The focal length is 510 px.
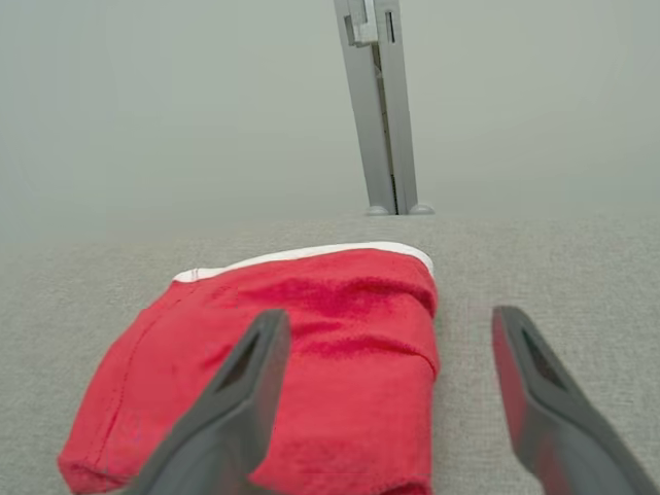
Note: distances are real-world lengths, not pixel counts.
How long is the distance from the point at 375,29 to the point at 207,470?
0.669 metres

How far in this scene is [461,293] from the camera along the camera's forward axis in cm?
31.6

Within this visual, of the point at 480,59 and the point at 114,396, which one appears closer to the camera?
the point at 114,396

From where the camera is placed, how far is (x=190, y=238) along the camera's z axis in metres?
0.480

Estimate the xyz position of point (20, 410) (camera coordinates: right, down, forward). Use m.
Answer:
(-0.182, 0.096, 0.303)

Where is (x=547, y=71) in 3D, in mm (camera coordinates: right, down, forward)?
(268, -217, 618)

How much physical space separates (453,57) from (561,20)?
0.131 meters

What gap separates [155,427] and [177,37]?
65.2cm

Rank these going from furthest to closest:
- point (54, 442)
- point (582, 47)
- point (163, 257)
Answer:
point (582, 47), point (163, 257), point (54, 442)

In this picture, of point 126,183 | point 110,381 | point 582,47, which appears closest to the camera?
point 110,381

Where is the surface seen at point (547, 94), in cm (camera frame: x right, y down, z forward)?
(27.4, -19.3, 63.1)

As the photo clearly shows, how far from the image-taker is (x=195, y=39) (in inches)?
28.86

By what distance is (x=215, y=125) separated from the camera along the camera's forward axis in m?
0.791

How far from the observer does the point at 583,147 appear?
648 millimetres

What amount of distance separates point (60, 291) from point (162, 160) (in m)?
0.466

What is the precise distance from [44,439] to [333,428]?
6.85 inches

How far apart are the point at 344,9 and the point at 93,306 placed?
1.560 feet

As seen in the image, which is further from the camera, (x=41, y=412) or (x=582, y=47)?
(x=582, y=47)

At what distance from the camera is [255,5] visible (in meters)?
0.685

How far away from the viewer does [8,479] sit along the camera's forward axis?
259mm

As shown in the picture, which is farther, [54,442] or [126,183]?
[126,183]

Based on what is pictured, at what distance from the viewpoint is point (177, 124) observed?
810 mm

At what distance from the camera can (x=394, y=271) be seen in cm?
27.5
